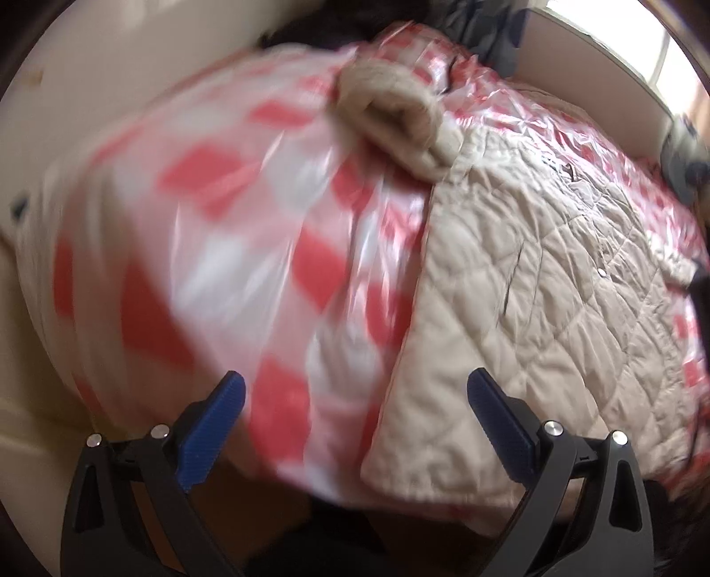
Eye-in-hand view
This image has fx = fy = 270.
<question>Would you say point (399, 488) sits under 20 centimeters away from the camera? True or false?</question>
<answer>true</answer>
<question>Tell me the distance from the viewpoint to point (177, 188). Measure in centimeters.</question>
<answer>About 14.2 centimeters from the camera.</answer>
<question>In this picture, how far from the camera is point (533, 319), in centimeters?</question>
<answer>21.0 centimeters.</answer>
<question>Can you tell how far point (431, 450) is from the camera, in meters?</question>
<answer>It's roughly 0.158 meters from the lens.</answer>
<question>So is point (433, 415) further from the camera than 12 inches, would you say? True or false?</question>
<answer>false</answer>
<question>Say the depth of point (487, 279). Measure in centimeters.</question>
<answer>The depth is 23.0 centimeters.</answer>
